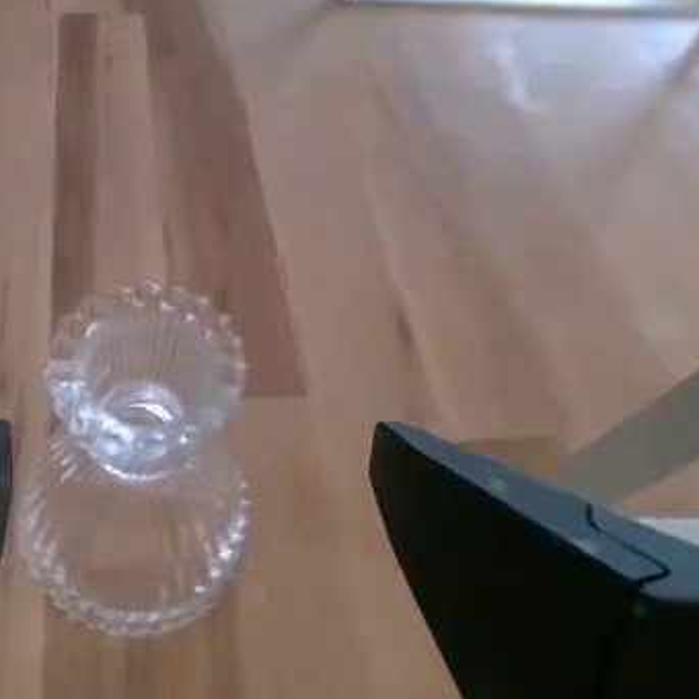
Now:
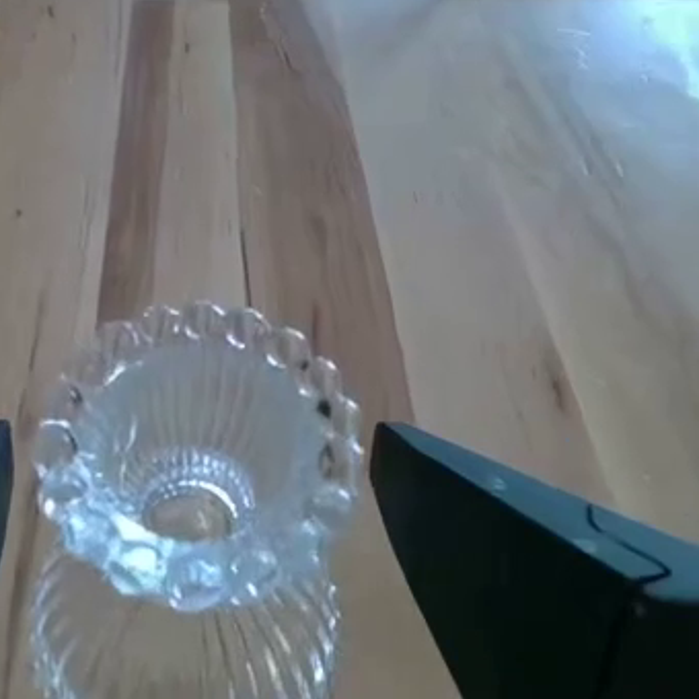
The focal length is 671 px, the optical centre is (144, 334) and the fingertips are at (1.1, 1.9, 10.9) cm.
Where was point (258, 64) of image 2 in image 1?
[170, 74]
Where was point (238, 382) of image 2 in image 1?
[169, 334]
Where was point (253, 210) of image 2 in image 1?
[172, 203]
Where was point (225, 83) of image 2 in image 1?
[143, 91]
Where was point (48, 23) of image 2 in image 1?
out of view
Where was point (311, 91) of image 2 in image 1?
[214, 97]
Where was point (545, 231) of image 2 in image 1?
[399, 214]
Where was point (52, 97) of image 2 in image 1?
out of view
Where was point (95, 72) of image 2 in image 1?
[31, 83]
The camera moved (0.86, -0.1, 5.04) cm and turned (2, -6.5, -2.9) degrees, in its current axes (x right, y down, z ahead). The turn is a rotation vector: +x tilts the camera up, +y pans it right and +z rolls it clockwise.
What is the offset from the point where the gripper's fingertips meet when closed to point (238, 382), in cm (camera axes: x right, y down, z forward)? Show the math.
Same point in image 1: (169, 334)
Lens distortion: small
With the camera's turn undone = (169, 334) rotated by (-2, 6.5, 2.9) degrees = (245, 361)
Parallax in y = 361 - 382 = -21 px
Pixels from centre = 361 - 334 = 27 px
Depth = (focal length * move down - pixels from centre * move ahead) / parallax = (671 * (-0.1) - 27 * 5.04) / (-21) = (-67.1 - 136.08) / (-21) = -203.18 / (-21) = 9.7 cm
Right of the camera = (x - centre x) * depth / focal length = (238 - 144) * 9.7 / 671 = 1.4 cm
Down from the camera = (y - centre y) * depth / focal length = (382 - 334) * 9.7 / 671 = 0.7 cm
From the fingertips = (right, down, depth) - fingertips = (1.4, 0.7, 9.7) - (1.1, 1.9, 10.9) = (0.3, -1.2, -1.2) cm
Between the fingers? maybe
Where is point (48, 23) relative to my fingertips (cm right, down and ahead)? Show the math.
Same point in image 1: out of view, so can't triangulate
Depth ≈ 30.2 cm
Right of the camera = (x - centre x) * depth / focal length = (48 - 144) * 30.2 / 671 = -4.3 cm
Down from the camera = (y - centre y) * depth / focal length = (23 - 334) * 30.2 / 671 = -14.0 cm
From the fingertips = (right, down, depth) - fingertips = (-4.3, -14.0, 30.2) - (1.1, 1.9, 10.9) = (-5.4, -15.9, 19.3) cm
Between the fingers? no
